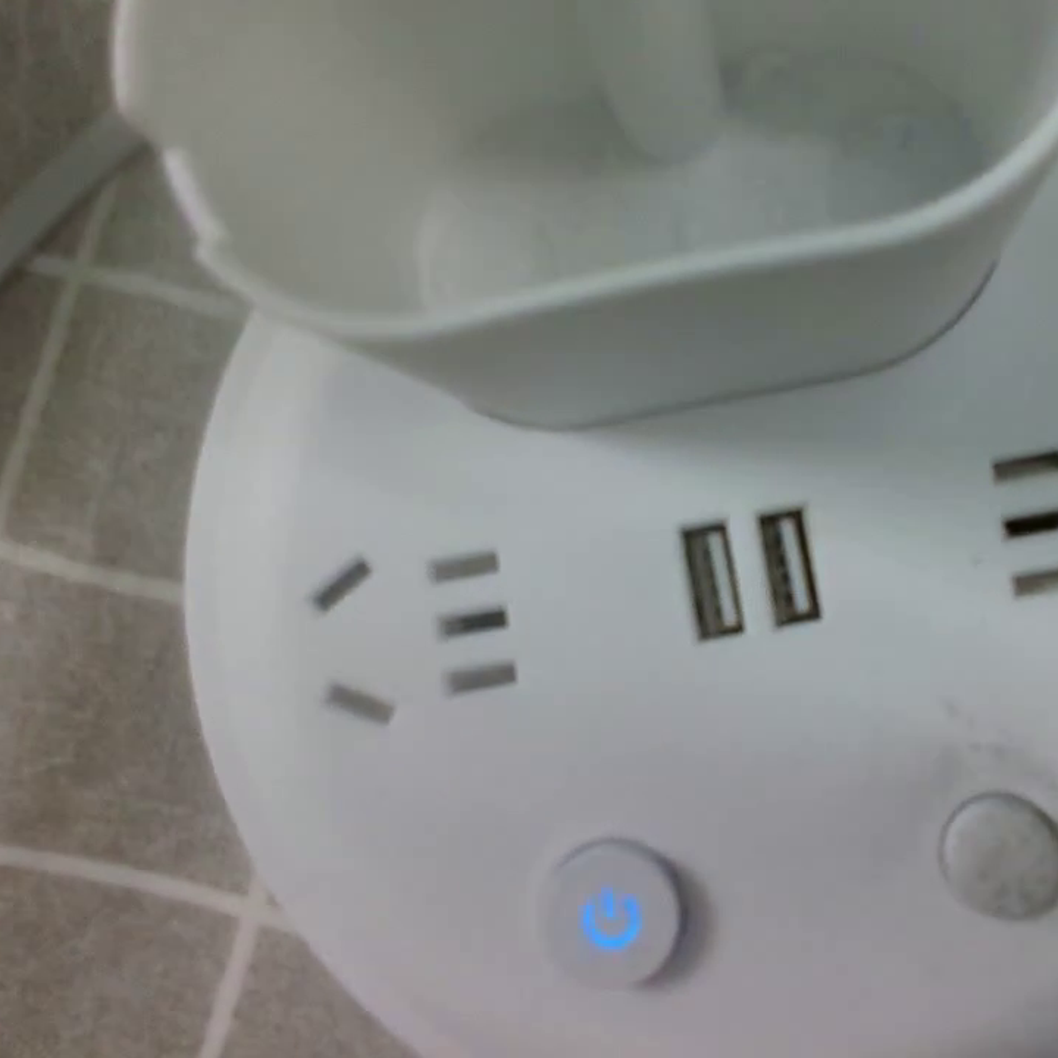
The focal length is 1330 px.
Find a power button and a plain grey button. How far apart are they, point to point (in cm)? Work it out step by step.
Power button: at (614, 919), depth ≈ 14.3 cm
Plain grey button: at (1004, 857), depth ≈ 14.1 cm
Difference in the image plane ≈ 4.2 cm
Depth difference = 14.3 - 14.1 = 0.2 cm
Distance = sqrt(difference in the image plane^2 + depth difference^2) = sqrt(4.2^2 + 0.2^2) = 4.2 cm
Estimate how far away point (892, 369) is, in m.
0.144
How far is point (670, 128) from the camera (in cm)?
13.8
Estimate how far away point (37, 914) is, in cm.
17.8
